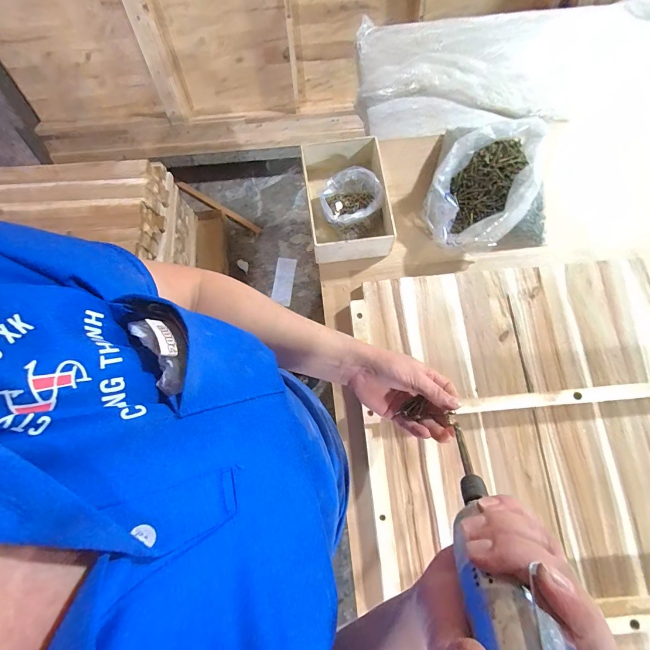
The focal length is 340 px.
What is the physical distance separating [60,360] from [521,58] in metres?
1.056

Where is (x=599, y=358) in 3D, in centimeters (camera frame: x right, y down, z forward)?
(43.9, 5.4, 54.8)

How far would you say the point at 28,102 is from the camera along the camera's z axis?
1164 millimetres

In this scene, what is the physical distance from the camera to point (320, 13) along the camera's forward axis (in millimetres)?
1139

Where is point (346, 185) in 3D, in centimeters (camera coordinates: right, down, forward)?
(3.8, -24.6, 60.5)

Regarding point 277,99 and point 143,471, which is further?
point 277,99

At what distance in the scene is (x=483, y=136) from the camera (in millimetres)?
543

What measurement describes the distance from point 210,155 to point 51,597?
1521mm

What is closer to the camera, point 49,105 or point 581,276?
point 581,276

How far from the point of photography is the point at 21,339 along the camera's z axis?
0.154 metres

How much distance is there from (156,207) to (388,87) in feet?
2.304

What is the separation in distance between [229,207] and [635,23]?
1.356m

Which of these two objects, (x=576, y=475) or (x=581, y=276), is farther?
(x=581, y=276)

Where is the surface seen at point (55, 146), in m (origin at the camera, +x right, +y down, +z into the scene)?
(-1.004, -0.666, 1.278)

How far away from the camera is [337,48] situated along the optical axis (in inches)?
47.94

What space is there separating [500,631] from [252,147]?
1547mm

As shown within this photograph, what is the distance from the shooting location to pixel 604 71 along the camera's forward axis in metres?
0.770

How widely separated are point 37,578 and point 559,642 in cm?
21.4

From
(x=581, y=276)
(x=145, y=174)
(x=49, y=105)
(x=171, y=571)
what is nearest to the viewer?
(x=171, y=571)

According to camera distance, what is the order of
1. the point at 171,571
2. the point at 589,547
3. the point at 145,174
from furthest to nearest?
the point at 145,174 > the point at 589,547 > the point at 171,571

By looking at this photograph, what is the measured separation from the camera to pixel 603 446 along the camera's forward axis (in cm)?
52.5

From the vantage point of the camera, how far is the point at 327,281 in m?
0.601

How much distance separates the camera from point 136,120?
1280 millimetres
